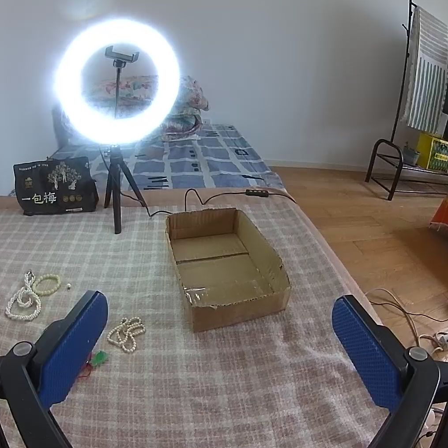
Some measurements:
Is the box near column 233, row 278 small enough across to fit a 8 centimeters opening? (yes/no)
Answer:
No
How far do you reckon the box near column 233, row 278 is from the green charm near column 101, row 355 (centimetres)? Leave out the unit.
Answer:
27.4
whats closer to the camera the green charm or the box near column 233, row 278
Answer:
green charm
